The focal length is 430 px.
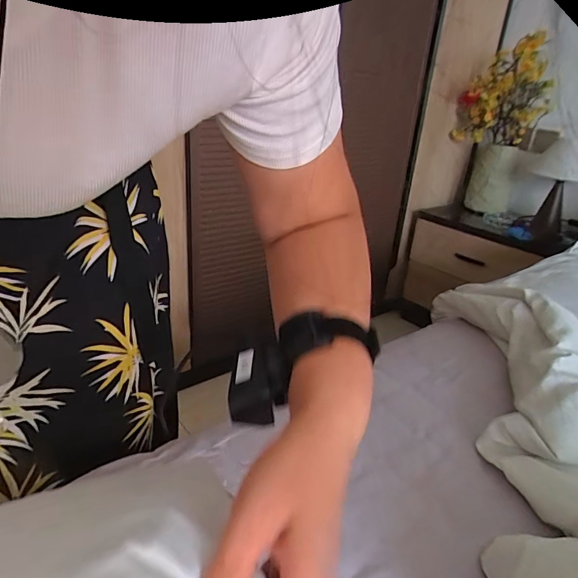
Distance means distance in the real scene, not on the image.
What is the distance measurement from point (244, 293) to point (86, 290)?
0.61m

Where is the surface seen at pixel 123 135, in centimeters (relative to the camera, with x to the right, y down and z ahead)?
(-9.4, -8.8, 24.5)

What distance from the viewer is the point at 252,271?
42.03 inches

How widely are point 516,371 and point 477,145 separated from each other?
4.557 feet

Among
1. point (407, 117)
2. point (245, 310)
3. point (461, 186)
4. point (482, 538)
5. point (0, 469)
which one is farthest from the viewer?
point (461, 186)

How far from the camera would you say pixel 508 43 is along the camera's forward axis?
1.51 m

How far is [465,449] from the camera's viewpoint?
1.621 ft

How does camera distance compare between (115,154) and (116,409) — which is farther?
(116,409)

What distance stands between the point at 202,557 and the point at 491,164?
1784 millimetres

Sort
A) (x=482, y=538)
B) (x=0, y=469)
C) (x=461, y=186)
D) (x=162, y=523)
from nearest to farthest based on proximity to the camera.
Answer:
(x=162, y=523)
(x=482, y=538)
(x=0, y=469)
(x=461, y=186)

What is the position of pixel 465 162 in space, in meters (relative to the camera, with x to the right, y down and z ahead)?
(0.723, -0.516, 1.756)

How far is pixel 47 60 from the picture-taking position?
202 millimetres

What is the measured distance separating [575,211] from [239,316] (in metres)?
1.34

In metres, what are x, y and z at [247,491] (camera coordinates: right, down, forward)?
(-0.021, 0.101, 0.214)

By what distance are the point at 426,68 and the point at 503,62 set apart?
0.32 metres

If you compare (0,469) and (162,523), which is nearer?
(162,523)

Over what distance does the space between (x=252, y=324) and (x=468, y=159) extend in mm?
1242

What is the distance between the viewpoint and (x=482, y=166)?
5.571ft

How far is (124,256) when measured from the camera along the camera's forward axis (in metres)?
0.49

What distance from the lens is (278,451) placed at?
0.23 meters

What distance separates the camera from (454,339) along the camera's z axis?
817mm

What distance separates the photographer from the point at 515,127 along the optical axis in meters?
1.55

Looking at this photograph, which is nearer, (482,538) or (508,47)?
(482,538)
